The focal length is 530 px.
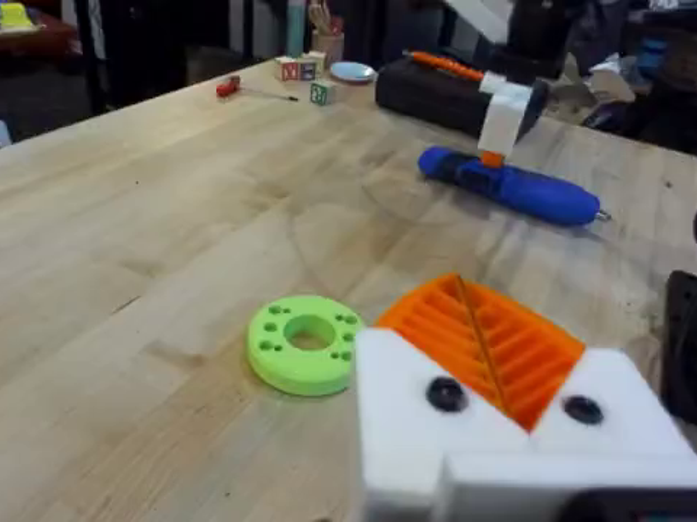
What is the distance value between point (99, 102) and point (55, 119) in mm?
247

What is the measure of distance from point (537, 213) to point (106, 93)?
256.4 cm

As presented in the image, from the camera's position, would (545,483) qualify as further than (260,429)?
No

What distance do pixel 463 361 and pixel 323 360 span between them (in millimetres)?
230

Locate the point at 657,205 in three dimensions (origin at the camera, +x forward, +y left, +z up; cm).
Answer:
(67.7, -38.5, 7.0)

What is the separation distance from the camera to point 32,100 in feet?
9.04

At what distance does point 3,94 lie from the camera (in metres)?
2.77

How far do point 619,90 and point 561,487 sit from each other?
154.8cm

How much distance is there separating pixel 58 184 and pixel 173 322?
0.828ft

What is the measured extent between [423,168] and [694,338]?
1.087ft

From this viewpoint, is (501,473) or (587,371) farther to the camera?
(587,371)

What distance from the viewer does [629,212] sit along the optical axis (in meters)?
0.65

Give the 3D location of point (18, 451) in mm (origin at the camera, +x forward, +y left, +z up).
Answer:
(297, 191, -110)

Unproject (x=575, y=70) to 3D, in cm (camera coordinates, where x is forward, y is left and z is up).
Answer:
(136.2, -57.2, 48.1)

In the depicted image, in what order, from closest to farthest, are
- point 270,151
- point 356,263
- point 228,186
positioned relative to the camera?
point 356,263, point 228,186, point 270,151

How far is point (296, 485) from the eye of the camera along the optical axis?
304 mm

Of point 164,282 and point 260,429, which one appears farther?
point 164,282

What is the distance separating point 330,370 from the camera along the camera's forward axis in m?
0.35

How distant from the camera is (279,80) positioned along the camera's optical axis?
0.90 metres

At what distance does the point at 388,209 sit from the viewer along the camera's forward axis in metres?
0.58

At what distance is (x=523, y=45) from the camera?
1.633 ft

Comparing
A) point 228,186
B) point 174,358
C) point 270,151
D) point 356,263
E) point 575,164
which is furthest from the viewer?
point 575,164

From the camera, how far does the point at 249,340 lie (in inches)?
14.44
